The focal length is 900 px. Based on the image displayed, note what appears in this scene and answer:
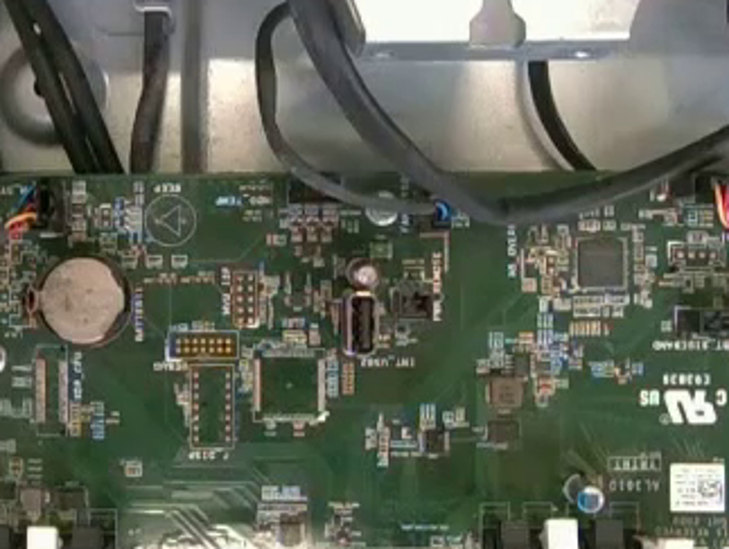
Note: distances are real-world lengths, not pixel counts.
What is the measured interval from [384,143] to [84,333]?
0.285 feet

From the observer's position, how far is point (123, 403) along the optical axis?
21.0 cm

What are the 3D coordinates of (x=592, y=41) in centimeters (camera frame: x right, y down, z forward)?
(3.3, -3.4, 13.8)

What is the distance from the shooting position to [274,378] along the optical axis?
213mm

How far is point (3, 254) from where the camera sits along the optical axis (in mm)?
207

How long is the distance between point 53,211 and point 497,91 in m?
0.11

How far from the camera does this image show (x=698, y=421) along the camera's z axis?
0.729ft

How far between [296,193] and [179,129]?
39 mm

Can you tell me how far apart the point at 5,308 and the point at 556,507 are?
0.458 ft

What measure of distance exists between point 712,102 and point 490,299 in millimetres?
78

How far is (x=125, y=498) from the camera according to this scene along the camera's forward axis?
20.9 centimetres

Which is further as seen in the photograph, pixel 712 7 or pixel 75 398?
pixel 712 7

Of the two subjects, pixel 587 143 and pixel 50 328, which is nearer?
pixel 50 328

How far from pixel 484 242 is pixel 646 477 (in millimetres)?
67

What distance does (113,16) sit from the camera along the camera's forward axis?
227mm

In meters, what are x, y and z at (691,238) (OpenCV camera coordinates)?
(0.077, -0.009, 0.223)

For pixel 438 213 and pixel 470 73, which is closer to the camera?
pixel 438 213

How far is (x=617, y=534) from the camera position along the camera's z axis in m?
0.20

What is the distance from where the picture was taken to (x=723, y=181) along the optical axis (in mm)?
205

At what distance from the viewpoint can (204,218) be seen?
212 millimetres

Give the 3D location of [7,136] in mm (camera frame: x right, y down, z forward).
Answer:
(-92, -36, 223)
